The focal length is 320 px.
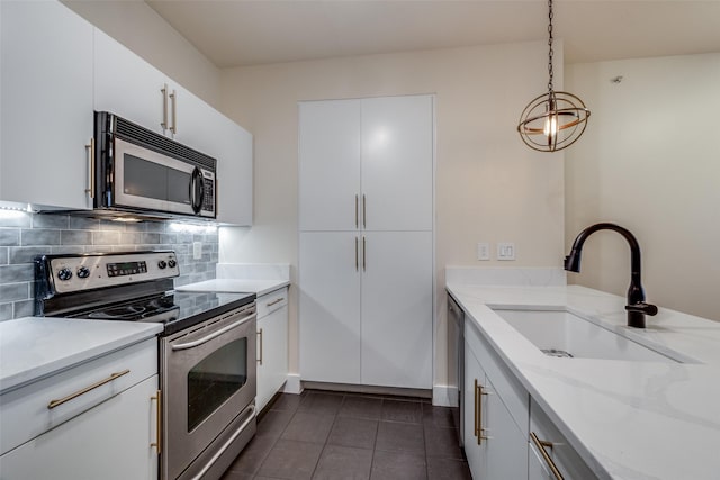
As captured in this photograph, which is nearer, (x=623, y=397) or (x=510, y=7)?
(x=623, y=397)

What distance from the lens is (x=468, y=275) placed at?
230 centimetres

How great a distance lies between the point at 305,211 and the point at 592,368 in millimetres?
2054

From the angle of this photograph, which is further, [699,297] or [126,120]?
[699,297]

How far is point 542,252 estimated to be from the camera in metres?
2.26

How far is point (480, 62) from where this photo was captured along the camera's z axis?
232 cm

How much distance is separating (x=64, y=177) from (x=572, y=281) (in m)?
3.06

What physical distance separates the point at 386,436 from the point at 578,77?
2.98 meters

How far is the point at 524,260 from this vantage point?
2275 mm

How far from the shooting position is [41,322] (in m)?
1.21

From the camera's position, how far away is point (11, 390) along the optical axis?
2.53 ft

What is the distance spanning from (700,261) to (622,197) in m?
0.70

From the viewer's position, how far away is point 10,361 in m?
0.84

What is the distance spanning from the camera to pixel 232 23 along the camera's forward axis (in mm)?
2072

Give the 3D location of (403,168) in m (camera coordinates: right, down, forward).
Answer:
(0.32, -0.54, 2.38)

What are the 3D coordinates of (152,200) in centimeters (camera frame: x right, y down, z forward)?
(-96, -18, 147)

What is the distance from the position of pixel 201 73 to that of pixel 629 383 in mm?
2946

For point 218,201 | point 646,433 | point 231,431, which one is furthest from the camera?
point 218,201

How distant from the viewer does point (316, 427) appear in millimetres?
2025

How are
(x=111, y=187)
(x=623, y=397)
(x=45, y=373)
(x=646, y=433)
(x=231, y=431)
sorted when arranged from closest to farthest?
(x=646, y=433)
(x=623, y=397)
(x=45, y=373)
(x=111, y=187)
(x=231, y=431)

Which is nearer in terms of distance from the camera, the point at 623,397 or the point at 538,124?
the point at 623,397

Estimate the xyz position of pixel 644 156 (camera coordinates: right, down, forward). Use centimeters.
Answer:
(216, -63, 241)

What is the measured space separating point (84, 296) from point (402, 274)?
1.83 meters
